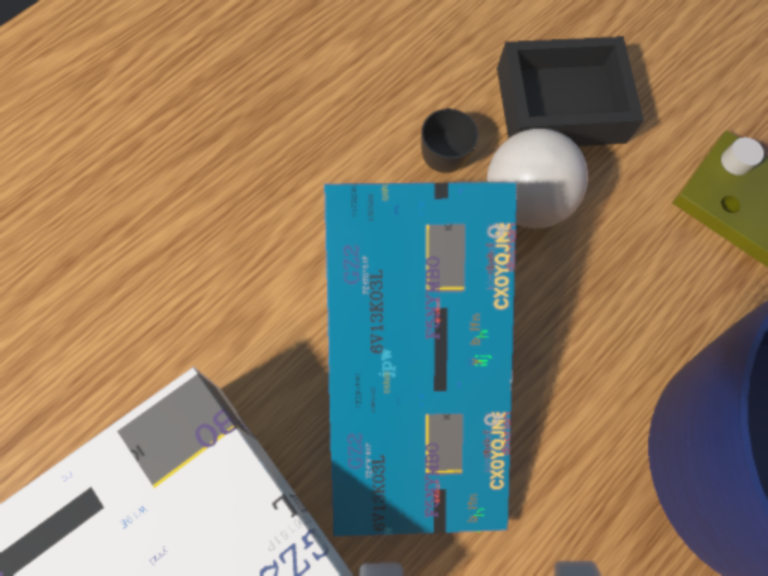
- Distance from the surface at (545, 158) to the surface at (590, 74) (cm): 12
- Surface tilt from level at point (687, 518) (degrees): 82
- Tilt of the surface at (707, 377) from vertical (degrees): 6
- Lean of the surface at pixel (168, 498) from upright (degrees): 90
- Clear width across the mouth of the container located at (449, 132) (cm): 3
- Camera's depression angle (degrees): 72
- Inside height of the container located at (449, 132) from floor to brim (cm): 2
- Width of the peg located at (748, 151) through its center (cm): 2
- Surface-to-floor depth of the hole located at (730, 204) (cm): 1
